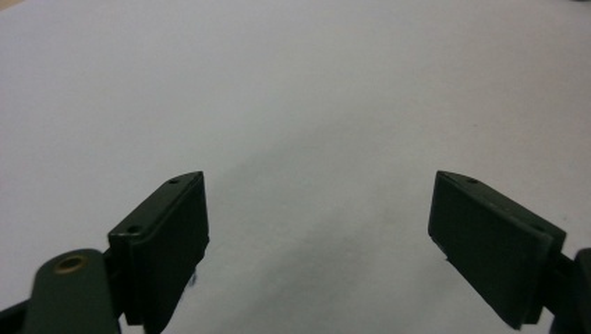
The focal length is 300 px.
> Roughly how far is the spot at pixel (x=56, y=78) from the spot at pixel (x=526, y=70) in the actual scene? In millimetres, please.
316
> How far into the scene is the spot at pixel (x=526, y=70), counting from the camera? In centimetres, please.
17.4
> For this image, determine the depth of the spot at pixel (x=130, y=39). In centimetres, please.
23.8
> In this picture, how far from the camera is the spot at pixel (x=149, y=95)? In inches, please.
8.0
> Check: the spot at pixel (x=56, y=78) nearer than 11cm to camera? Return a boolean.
false
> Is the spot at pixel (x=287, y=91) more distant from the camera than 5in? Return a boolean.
true
